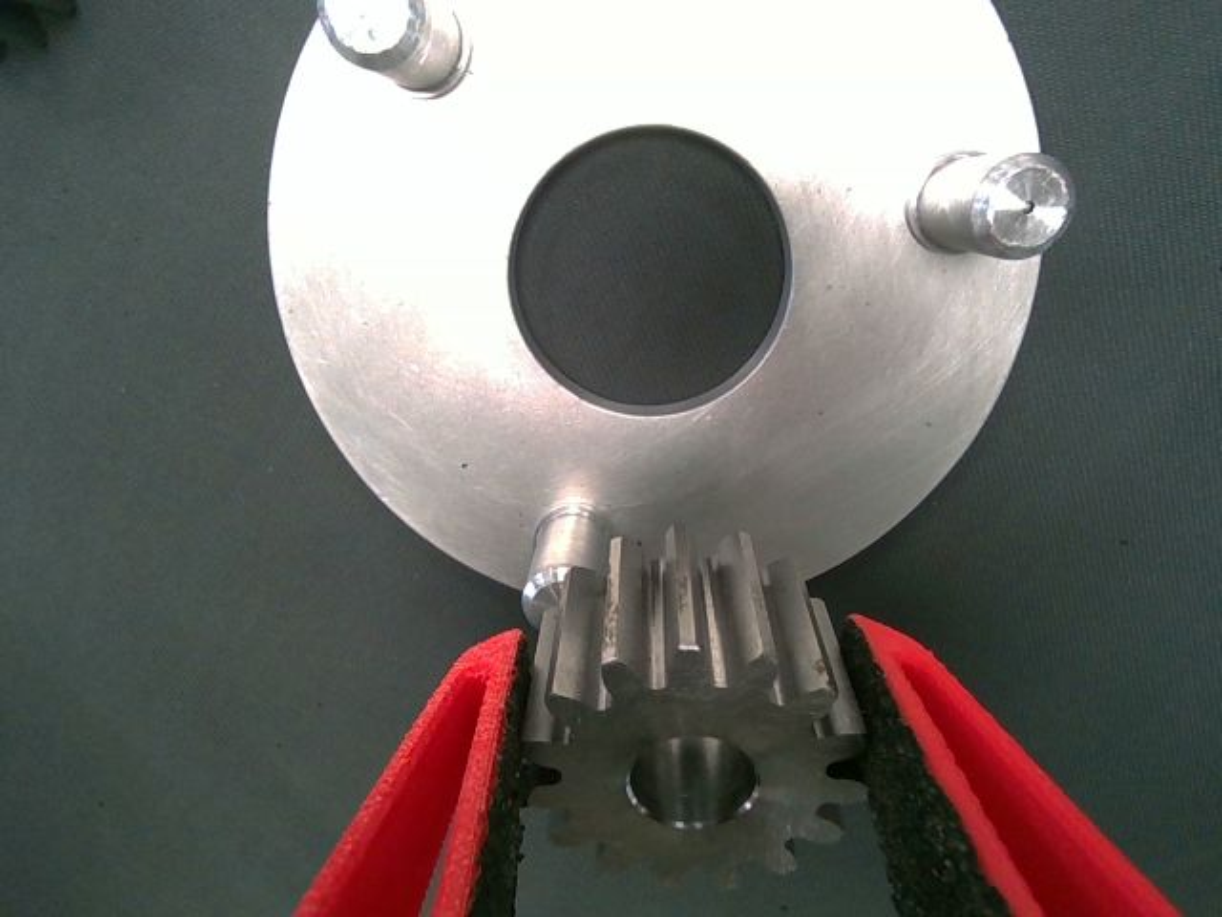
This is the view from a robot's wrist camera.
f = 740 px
Looking at the pins @ (993, 203), how wide is it in millimeters?
14 millimetres.
For this image, determine the depth of the planetary gear @ (688, 738). (Unit: millimeters)
87 millimetres.
